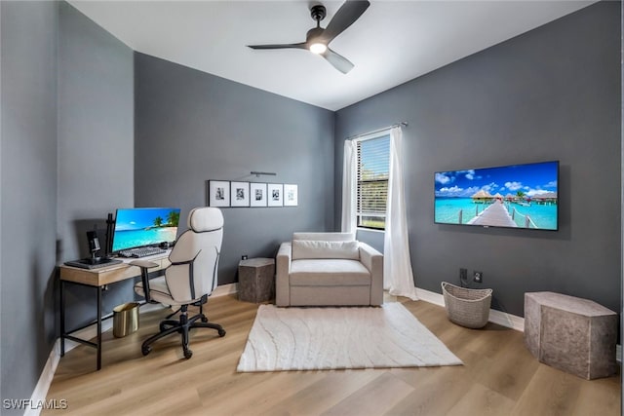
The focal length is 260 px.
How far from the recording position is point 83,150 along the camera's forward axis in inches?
87.6

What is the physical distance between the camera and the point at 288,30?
241 cm

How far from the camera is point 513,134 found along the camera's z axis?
2512 mm

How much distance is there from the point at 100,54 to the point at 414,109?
3.48 meters

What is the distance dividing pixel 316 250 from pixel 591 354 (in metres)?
2.58

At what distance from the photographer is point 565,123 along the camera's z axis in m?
2.21

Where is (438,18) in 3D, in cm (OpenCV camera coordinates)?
(110, -166, 223)

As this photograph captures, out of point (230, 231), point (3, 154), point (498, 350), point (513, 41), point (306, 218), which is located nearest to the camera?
point (3, 154)

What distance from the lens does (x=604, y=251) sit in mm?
2020

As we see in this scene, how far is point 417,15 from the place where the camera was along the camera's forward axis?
2.20 meters

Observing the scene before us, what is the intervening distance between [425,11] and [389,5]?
1.09ft

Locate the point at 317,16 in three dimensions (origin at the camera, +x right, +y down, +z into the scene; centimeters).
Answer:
(4, -159, 212)

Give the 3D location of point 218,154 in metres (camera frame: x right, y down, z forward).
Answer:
(-1.23, -0.71, 3.38)

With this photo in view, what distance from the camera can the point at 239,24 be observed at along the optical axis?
2.34 meters

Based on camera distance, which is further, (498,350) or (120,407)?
(498,350)

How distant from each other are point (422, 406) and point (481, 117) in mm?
2751

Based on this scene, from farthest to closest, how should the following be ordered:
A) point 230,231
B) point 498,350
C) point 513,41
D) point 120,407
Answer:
point 230,231 > point 513,41 > point 498,350 > point 120,407

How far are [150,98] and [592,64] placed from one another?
4.15 m

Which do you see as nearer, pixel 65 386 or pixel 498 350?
pixel 65 386

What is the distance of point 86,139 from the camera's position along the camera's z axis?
225 centimetres

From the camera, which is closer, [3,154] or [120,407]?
[3,154]

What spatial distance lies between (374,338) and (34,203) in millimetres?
2658

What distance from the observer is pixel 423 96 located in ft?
10.8
